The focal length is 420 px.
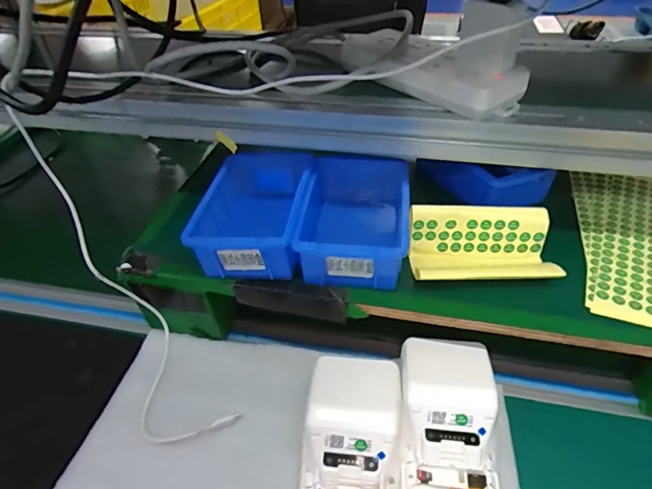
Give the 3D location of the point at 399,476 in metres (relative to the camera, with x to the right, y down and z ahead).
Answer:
(0.060, 0.189, 0.345)

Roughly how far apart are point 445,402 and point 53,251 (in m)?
0.77

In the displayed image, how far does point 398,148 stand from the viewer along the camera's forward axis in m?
0.43

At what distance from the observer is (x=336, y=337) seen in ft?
1.58

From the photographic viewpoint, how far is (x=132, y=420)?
1.333 feet

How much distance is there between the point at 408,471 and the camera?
349 millimetres

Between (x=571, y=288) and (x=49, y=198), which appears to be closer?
(x=571, y=288)

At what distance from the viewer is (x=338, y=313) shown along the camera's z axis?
0.39 meters

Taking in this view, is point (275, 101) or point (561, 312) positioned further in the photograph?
point (275, 101)

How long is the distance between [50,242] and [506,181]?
2.589ft

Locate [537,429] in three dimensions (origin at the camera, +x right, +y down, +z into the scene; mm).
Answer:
(197, 172, 396)

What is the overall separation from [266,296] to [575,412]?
31.2 cm

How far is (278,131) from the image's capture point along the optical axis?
445 millimetres

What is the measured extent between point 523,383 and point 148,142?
75.0 cm

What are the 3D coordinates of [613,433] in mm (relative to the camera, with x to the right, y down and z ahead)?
(262, 172, 386)

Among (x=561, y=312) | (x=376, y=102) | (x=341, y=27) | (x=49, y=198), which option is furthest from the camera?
(x=49, y=198)

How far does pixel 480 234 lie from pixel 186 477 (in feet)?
1.13

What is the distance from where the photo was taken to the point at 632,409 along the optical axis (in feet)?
1.31

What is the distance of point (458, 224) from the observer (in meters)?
0.39

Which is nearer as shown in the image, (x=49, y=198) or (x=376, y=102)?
(x=376, y=102)

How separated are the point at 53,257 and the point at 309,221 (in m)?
0.61

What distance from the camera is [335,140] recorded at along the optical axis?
17.44 inches

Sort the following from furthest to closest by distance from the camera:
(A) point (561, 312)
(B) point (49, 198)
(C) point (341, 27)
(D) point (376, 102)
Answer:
(B) point (49, 198)
(C) point (341, 27)
(D) point (376, 102)
(A) point (561, 312)
